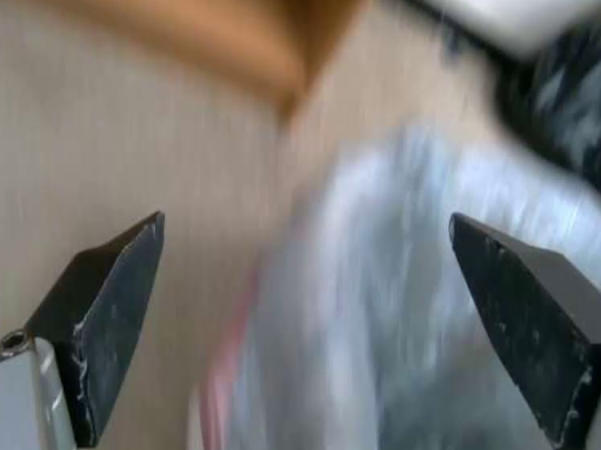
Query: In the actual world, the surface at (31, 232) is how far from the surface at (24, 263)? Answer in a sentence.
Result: The distance is about 23 mm.
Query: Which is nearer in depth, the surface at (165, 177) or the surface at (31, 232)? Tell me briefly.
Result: Looks like the surface at (31, 232).
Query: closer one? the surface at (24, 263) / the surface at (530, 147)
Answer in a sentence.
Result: The closer one is the surface at (24, 263).
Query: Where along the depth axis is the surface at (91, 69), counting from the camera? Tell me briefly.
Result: Around 412 mm.
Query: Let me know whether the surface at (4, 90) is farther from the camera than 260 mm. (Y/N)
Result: Y
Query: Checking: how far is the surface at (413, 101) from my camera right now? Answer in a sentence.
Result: Its depth is about 695 mm.
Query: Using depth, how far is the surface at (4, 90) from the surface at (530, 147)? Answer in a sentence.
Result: It comes to 925 mm.
